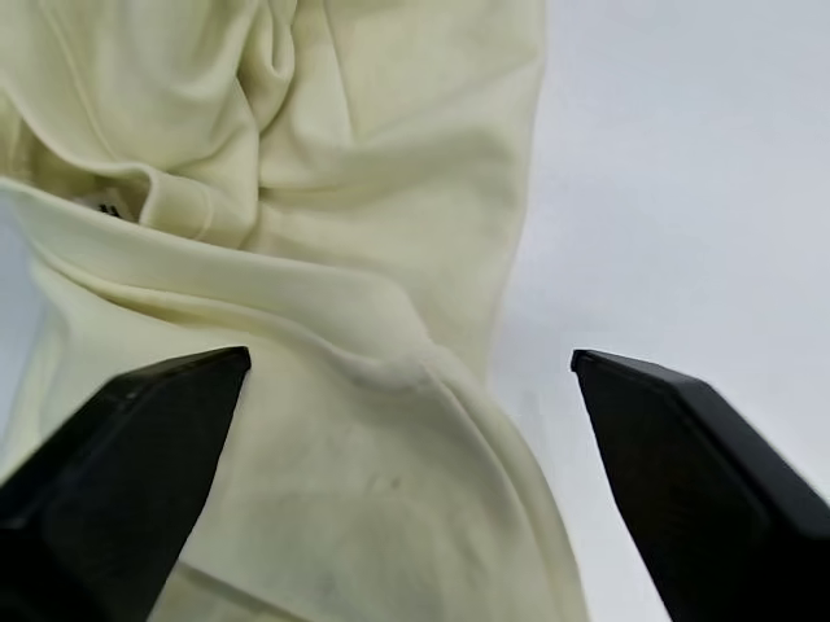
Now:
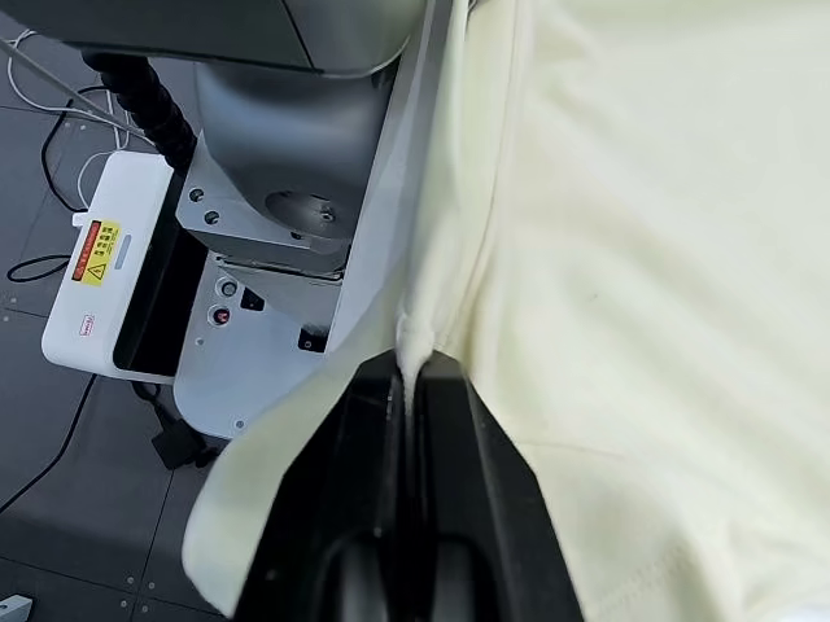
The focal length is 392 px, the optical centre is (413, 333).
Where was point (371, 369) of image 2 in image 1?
on the gripper
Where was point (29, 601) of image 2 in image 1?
out of view
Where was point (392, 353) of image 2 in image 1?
on the gripper
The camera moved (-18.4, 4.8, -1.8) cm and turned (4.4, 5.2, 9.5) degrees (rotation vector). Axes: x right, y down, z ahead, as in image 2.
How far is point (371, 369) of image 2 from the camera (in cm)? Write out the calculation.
Match in image 1: it moves with the camera, so can't triangulate
Depth ≈ 7.7 cm
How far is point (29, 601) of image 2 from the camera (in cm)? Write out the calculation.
Match in image 1: out of view, so can't triangulate
Depth ≈ 77.3 cm
